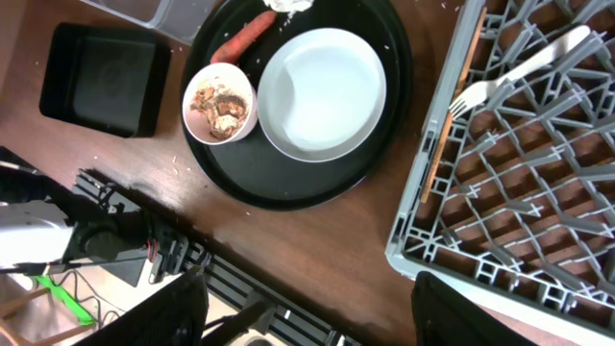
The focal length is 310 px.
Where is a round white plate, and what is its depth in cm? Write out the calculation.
Position in the image: (322, 93)
Opposite edges: (321, 28), (321, 161)
Size in the image = 161 - 28 = 133 px
True size ≈ 18.8 cm
Distance = focal length · true size / size in the image = 310 · 18.8 / 133 = 43.8 cm
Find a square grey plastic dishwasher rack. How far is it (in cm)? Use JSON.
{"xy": [500, 183], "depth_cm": 35.5}
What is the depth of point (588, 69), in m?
0.336
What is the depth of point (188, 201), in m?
0.522
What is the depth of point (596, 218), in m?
0.329
